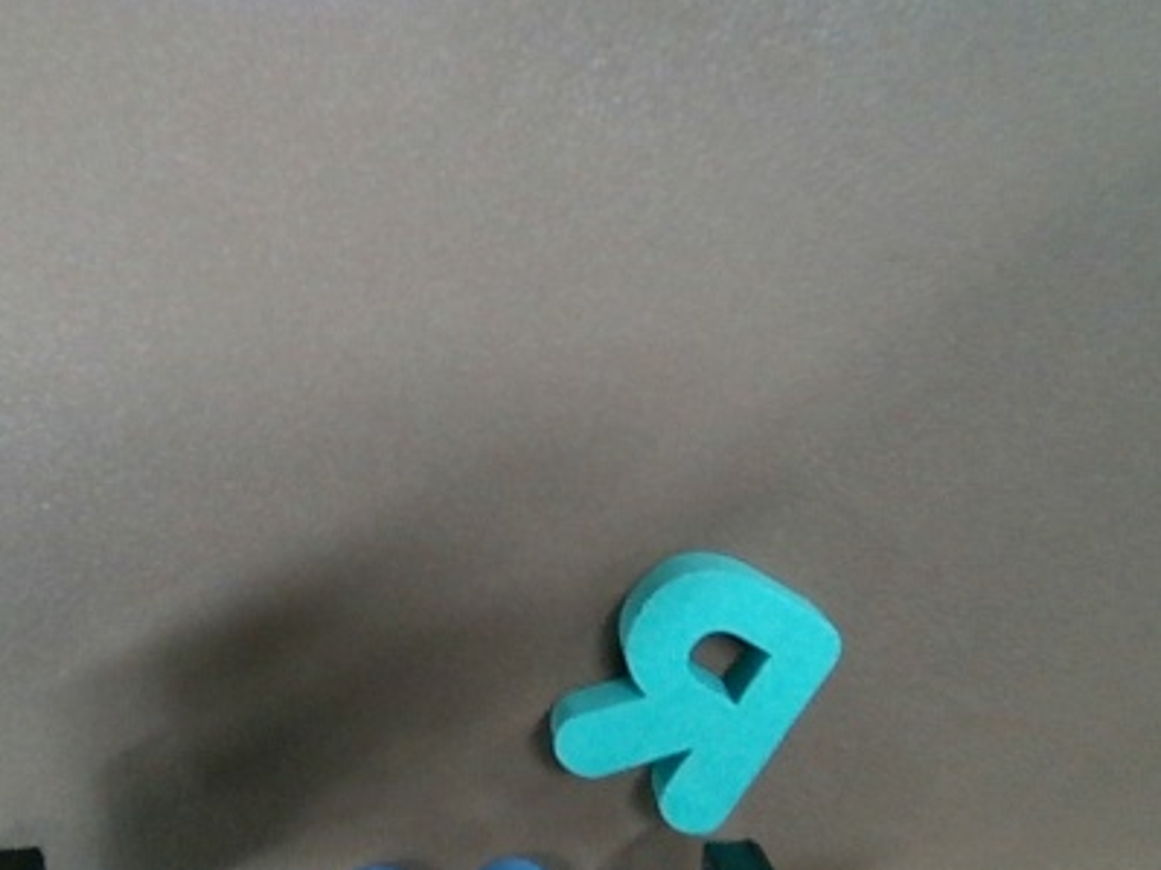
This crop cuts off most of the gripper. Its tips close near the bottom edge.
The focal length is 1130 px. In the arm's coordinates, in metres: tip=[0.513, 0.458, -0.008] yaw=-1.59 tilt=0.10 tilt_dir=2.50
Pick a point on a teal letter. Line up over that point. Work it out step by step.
Teal letter: at (699, 688)
Going straight down, the gripper lands at: (377, 862)
Gap right in the picture: about 0.043 m
Gap up in the picture: about 0.032 m
Picture right, in the arm's axes = (cos(yaw), sin(yaw)) = (cos(-1.59), sin(-1.59)) = (-0.019, -1.000)
Picture up, in the arm's axes = (-sin(yaw), cos(yaw)) = (1.000, -0.019)
Move = gap right * picture right + gap up * picture up = 0.043 * (-0.019, -1.000) + 0.032 * (1.000, -0.019) = (0.031, -0.044) m
New position = tip + move = (0.513, 0.458) + (0.031, -0.044) = (0.544, 0.414) m
Length of the move = sqrt(0.031^2 + (-0.044)^2) = 0.054 m
Already lined up (within 0.02 m)? 0.054 >= 0.02, so no
